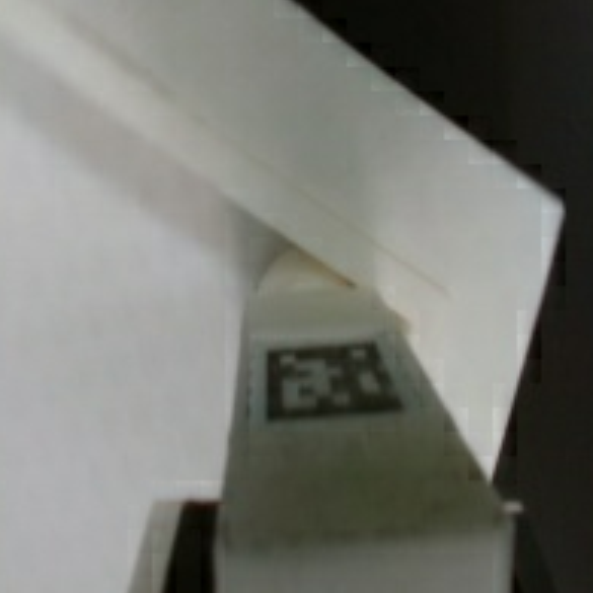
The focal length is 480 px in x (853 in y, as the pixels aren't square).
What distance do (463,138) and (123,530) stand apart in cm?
11.3

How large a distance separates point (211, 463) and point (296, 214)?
0.189 ft

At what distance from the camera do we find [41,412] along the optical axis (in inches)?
5.48

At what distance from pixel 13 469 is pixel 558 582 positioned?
16.6 cm

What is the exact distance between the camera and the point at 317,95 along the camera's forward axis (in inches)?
4.06

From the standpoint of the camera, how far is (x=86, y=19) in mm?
101

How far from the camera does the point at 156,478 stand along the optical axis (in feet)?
0.467

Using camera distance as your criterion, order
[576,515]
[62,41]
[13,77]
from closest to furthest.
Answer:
[62,41] < [13,77] < [576,515]

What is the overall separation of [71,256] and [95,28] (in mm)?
45

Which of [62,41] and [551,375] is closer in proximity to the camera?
[62,41]

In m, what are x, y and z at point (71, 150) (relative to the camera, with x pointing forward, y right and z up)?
(0.129, -0.060, 0.022)

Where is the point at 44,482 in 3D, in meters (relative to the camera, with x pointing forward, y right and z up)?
(0.142, -0.074, -0.030)

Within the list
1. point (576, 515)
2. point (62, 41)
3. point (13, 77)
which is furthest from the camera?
point (576, 515)

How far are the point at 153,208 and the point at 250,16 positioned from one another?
47 mm

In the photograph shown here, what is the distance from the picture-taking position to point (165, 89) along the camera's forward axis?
10.2 centimetres

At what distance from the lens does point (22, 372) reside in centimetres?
13.7

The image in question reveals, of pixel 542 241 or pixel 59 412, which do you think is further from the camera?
pixel 59 412

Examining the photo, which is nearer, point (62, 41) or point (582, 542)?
point (62, 41)

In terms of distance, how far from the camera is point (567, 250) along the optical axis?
0.449 feet

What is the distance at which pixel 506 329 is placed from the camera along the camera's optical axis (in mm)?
111

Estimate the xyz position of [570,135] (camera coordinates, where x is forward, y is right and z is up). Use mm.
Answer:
(133, 76, 25)

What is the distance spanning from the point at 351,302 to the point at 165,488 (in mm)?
69

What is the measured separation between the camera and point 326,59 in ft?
0.335
